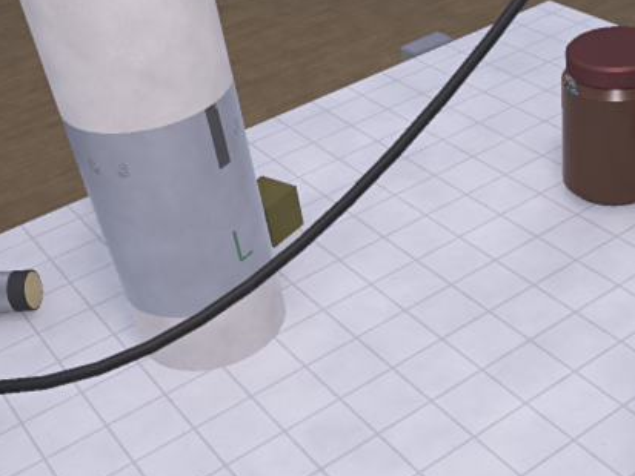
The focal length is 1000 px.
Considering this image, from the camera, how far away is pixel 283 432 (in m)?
0.527

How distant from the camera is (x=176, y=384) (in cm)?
57.2

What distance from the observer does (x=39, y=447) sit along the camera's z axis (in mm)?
548

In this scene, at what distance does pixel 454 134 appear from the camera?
29.68 inches

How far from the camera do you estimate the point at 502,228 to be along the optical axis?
646 millimetres

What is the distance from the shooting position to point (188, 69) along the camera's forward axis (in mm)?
485
